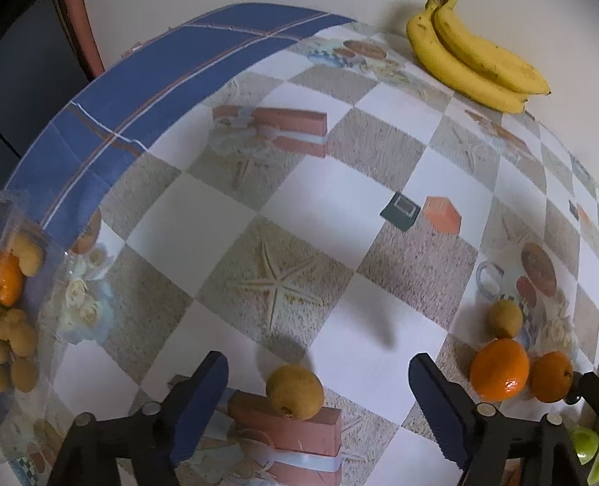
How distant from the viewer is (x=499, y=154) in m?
0.19

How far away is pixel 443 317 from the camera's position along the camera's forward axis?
0.14 meters

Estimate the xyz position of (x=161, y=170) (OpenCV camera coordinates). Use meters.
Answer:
(-0.100, -0.056, 0.172)

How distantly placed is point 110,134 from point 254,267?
0.675 ft

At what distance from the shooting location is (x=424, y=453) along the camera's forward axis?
10.2 cm

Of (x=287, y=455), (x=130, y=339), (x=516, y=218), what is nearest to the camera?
(x=287, y=455)

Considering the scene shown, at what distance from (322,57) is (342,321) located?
266 mm

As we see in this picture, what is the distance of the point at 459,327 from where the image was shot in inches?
5.23

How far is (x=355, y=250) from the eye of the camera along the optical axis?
0.15 m

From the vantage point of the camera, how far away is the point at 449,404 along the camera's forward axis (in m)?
0.06

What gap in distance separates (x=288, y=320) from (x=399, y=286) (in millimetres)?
66

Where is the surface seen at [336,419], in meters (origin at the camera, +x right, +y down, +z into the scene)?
(0.018, 0.089, 0.113)

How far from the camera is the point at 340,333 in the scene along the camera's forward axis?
13.1 centimetres

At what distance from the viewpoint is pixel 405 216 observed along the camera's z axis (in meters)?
0.16

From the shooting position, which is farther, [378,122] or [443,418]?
[378,122]

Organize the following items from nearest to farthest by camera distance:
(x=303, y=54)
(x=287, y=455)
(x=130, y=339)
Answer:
1. (x=287, y=455)
2. (x=130, y=339)
3. (x=303, y=54)

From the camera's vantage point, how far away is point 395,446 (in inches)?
4.16

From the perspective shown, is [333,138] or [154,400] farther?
[333,138]

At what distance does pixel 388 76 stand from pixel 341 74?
0.05 meters

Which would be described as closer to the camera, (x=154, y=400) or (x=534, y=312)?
(x=154, y=400)

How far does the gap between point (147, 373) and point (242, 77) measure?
0.26 meters

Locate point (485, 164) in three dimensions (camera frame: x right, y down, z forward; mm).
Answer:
(161, -76, 185)

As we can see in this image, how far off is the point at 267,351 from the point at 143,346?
0.242 feet
